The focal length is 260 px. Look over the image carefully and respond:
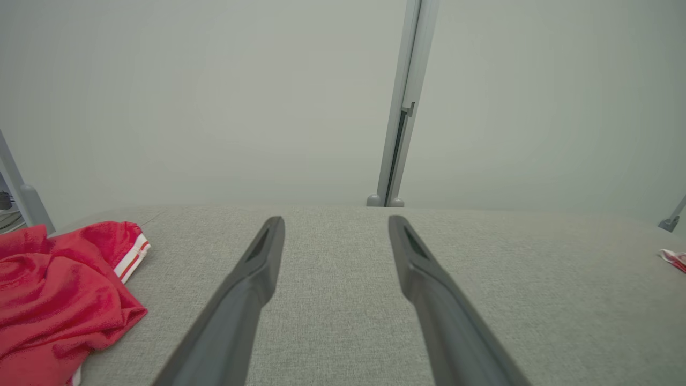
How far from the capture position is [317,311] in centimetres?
23.7

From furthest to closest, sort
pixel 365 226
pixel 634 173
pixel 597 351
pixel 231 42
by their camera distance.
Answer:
pixel 634 173, pixel 231 42, pixel 365 226, pixel 597 351

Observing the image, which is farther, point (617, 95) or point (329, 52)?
point (617, 95)

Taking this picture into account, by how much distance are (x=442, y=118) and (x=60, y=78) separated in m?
0.90

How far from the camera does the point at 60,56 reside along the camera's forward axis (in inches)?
21.25

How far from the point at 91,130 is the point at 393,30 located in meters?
0.76

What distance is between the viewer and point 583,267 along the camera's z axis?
0.33 metres

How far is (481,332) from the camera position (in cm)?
6.0

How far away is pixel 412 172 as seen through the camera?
740 millimetres

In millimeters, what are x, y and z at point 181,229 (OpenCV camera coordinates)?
(-214, 33, 347)

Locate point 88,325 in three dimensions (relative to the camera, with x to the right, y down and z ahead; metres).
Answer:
(-0.183, 0.087, 0.180)

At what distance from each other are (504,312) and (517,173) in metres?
0.66

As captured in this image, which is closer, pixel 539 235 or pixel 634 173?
pixel 539 235

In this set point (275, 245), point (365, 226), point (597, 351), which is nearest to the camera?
point (275, 245)

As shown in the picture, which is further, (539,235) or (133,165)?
(133,165)

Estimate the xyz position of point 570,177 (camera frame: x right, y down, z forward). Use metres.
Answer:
(0.694, -0.083, 0.784)

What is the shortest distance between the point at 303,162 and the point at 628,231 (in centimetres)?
69.3

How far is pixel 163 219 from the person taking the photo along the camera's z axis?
37.2 cm

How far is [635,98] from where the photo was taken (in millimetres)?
677

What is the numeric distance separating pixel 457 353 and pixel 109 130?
85.5 cm

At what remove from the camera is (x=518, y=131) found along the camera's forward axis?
2.306 ft

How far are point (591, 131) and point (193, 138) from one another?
3.541 feet

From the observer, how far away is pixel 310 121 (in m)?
0.67
